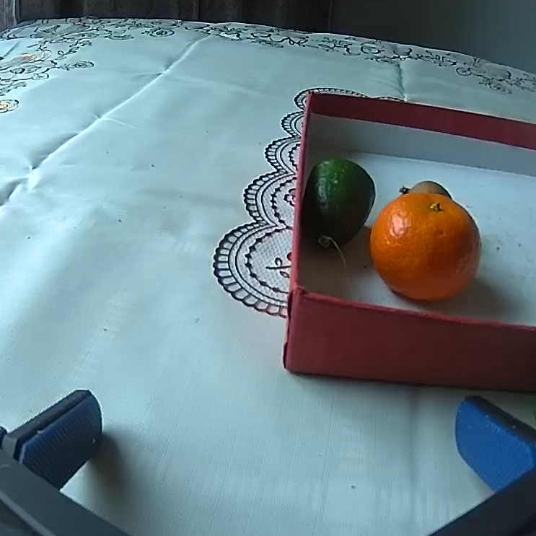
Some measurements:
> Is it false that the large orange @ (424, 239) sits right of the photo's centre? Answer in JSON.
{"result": "no"}
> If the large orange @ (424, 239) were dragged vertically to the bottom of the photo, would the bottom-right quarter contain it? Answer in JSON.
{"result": "yes"}
